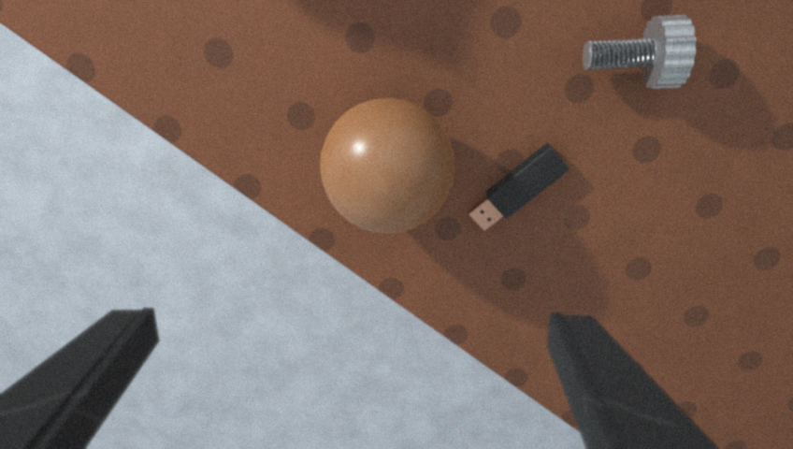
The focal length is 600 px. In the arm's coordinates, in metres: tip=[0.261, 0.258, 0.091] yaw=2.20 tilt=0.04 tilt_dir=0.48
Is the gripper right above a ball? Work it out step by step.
Ball: pixel (387, 166)
Going straight down, the gripper lands at: (380, 147)
Offset right in the image ≈ 0.003 m
Offset up in the image ≈ -0.006 m
Image right, in the arm's axes = (cos(yaw), sin(yaw)) = (cos(2.20), sin(2.20)) = (-0.589, 0.808)
Image up, in the arm's axes = (-sin(yaw), cos(yaw)) = (-0.808, -0.589)
Move = offset right × image right + offset up × image up = 0.003 × (-0.589, 0.808) + (-0.006) × (-0.808, -0.589) = (0.003, 0.006) m
Target = tip + move = (0.261, 0.258) + (0.003, 0.006) = (0.264, 0.264) m
Distance to move = √(0.003² + 0.006²) = 0.007 m
Lined up (within 0.02 m)? 0.007 < 0.02, so yes
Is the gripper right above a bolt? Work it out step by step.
Bolt: pixel (652, 52)
Going straight down, the gripper lands at: (380, 147)
Offset right in the image ≈ 0.108 m
Offset up in the image ≈ 0.031 m
Image right, in the arm's axes = (cos(yaw), sin(yaw)) = (cos(2.20), sin(2.20)) = (-0.589, 0.808)
Image up, in the arm's axes = (-sin(yaw), cos(yaw)) = (-0.808, -0.589)
Move = offset right × image right + offset up × image up = 0.108 × (-0.589, 0.808) + 0.031 × (-0.808, -0.589) = (-0.089, 0.069) m
Target = tip + move = (0.261, 0.258) + (-0.089, 0.069) = (0.172, 0.327) m
Distance to move = √((-0.089)² + 0.069²) = 0.113 m
Lined up (within 0.02 m)? 0.113 ≥ 0.02, so no
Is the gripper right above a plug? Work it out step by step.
Plug: pixel (519, 186)
Going straight down, the gripper lands at: (380, 147)
Offset right in the image ≈ 0.062 m
Offset up in the image ≈ -0.030 m
Image right, in the arm's axes = (cos(yaw), sin(yaw)) = (cos(2.20), sin(2.20)) = (-0.589, 0.808)
Image up, in the arm's axes = (-sin(yaw), cos(yaw)) = (-0.808, -0.589)
Move = offset right × image right + offset up × image up = 0.062 × (-0.589, 0.808) + (-0.030) × (-0.808, -0.589) = (-0.012, 0.068) m
Target = tip + move = (0.261, 0.258) + (-0.012, 0.068) = (0.249, 0.326) m
Distance to move = √((-0.012)² + 0.068²) = 0.069 m
Lined up (within 0.02 m)? 0.069 ≥ 0.02, so no
